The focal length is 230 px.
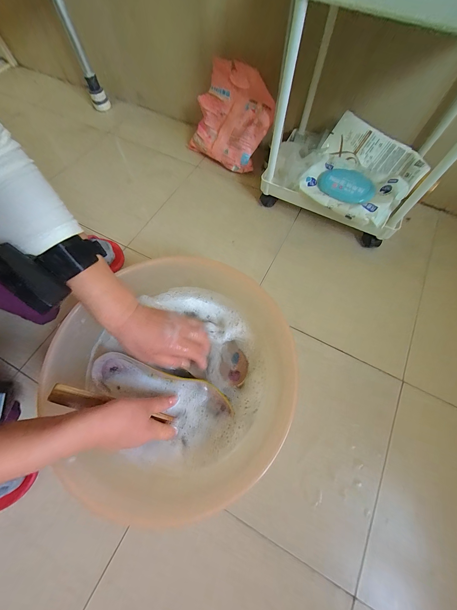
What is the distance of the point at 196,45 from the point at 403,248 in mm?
680

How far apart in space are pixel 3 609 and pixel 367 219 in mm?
770

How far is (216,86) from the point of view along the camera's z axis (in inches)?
22.22

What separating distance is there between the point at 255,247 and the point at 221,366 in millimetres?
289

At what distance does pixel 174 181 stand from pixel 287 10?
0.368 metres

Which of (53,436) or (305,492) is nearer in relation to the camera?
(53,436)

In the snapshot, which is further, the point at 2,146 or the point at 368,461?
the point at 368,461

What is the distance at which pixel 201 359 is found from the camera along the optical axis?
1.050ft

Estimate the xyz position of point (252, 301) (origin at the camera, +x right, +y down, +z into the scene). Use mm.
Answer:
(39, -7, 383)

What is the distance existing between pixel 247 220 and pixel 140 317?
367 mm

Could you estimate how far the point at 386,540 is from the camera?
323mm

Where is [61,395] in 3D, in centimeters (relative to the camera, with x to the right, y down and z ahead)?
(-19.7, 10.7, 27.3)

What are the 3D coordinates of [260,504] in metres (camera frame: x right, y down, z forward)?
(0.046, 0.288, 0.334)

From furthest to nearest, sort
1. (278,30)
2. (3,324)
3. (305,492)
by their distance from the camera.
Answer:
1. (3,324)
2. (278,30)
3. (305,492)

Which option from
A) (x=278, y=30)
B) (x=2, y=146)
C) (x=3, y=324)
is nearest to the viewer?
(x=2, y=146)

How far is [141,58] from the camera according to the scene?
2.114ft

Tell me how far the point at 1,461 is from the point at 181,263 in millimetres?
292

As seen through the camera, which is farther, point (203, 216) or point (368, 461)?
point (203, 216)

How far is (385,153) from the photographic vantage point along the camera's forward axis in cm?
45.3

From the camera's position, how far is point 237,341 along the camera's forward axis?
38.6 centimetres

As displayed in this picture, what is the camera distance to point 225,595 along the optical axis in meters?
0.300

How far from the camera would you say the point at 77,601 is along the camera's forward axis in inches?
11.52

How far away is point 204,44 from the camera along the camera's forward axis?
21.28 inches
